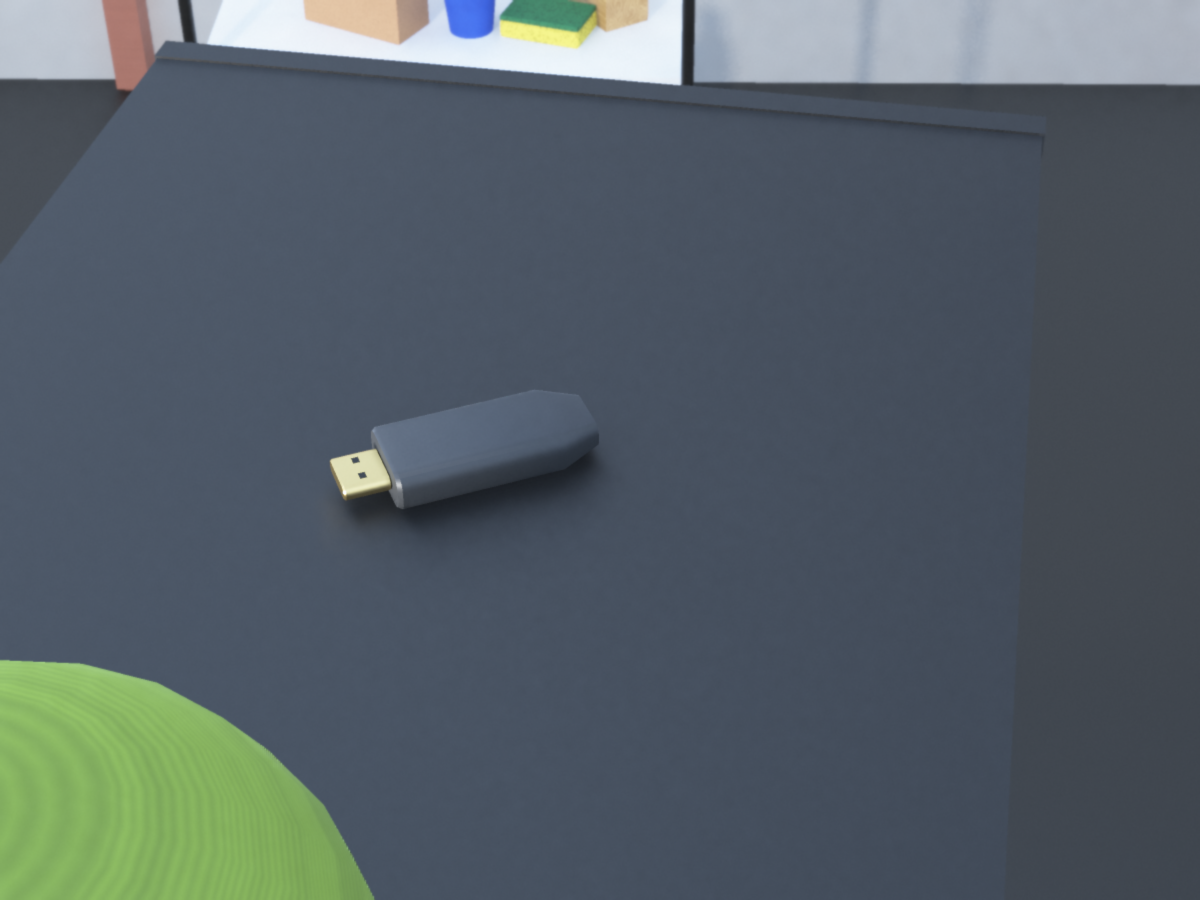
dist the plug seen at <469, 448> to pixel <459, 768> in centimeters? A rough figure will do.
approximately 6 centimetres
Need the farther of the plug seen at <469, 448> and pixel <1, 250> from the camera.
pixel <1, 250>
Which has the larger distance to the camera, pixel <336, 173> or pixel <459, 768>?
pixel <336, 173>
